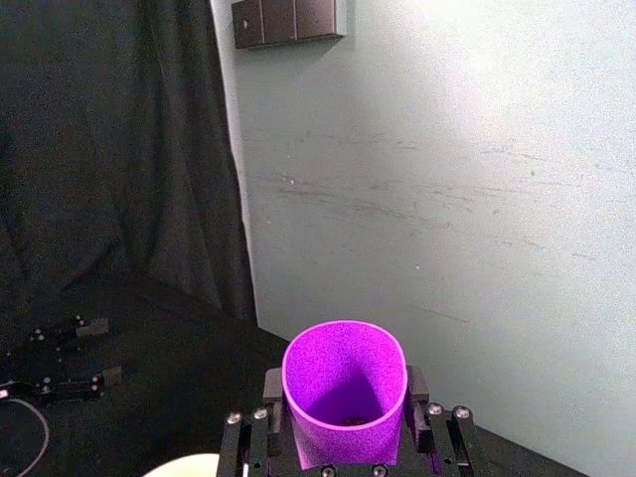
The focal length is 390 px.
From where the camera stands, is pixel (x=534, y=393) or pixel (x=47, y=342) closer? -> That's pixel (x=47, y=342).
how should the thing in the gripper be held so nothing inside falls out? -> keep it upright and steady
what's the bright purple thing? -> it's a cup held between the gripper's fingers.
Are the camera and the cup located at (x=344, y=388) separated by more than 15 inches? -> No.
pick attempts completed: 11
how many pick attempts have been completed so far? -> 11 pick attempts have been completed.
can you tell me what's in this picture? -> a robot gripper is holding a bright purple cup over a black surface, with a scratched grey wall, a dark curtain and another gripper around it.
